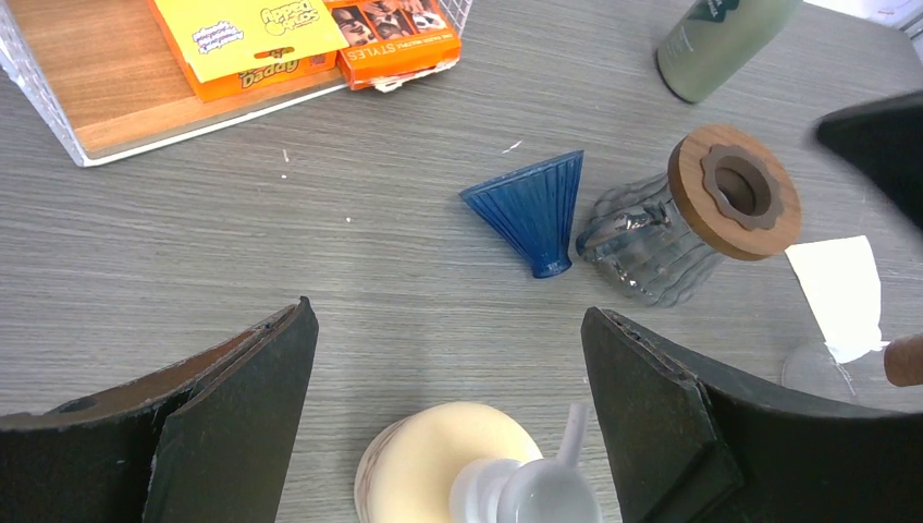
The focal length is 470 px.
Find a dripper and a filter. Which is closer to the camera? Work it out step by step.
Dripper: at (533, 206), depth ≈ 33.5 cm
Filter: at (833, 294), depth ≈ 45.9 cm
Comparison: 33.5 < 45.9
Closer: dripper
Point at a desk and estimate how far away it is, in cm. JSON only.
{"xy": [325, 272], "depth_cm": 32.3}
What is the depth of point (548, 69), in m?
0.460
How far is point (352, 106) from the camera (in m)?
0.379
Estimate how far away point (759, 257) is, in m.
0.304
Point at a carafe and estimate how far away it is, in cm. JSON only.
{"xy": [653, 234], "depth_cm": 32.8}
